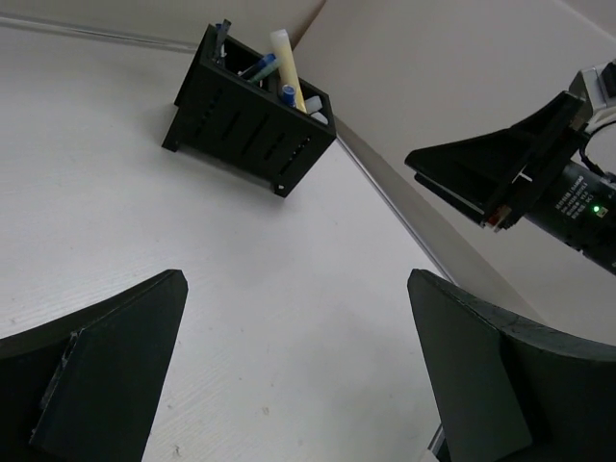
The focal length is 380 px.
Question: distance pixel (270,381) and pixel (267,38)
Options: 1392 millimetres | 5219 millimetres | 719 millimetres | 2695 millimetres
Answer: 719 millimetres

Question: What is the distance between the camera and pixel (496,407)?
Options: 82 millimetres | 58 millimetres | 116 millimetres
Answer: 82 millimetres

Question: How much further from the lens than pixel (81,280) is pixel (388,371)?
Options: 157 millimetres | 291 millimetres
Answer: 157 millimetres

